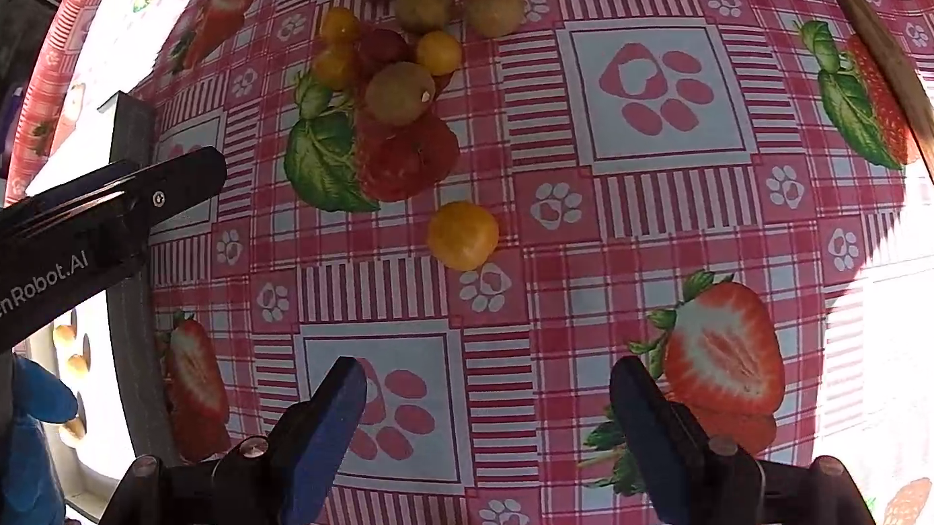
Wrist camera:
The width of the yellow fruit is 2.4 centimeters.
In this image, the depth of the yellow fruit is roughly 13.9 centimeters.
